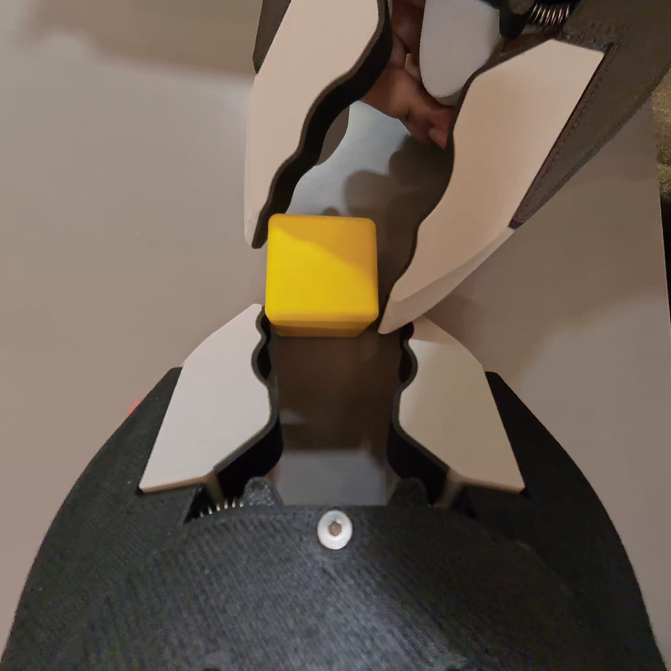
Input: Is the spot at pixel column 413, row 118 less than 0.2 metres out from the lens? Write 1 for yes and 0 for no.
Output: 1
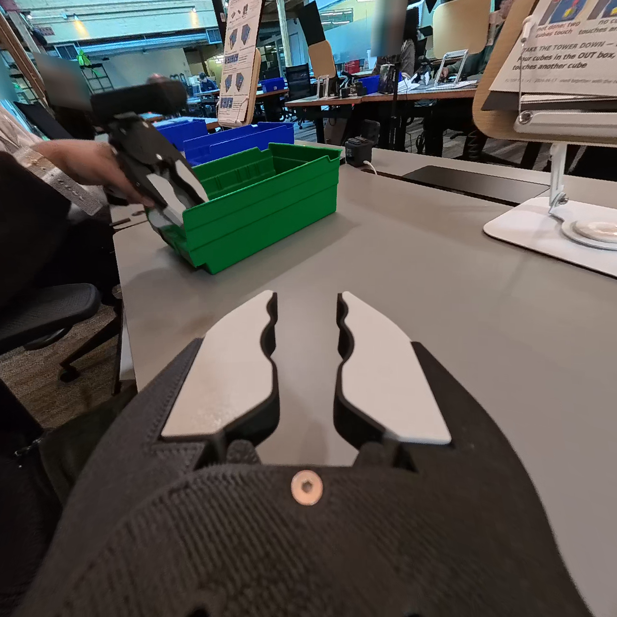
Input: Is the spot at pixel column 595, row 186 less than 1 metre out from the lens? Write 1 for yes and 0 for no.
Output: 1
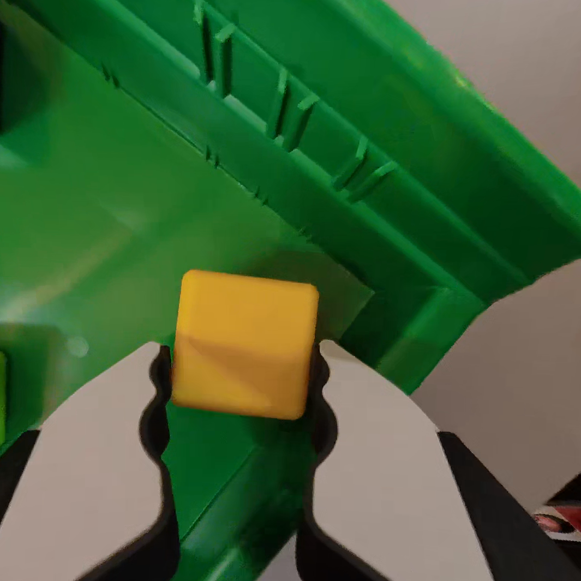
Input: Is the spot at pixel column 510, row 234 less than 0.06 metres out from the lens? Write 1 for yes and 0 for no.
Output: 0
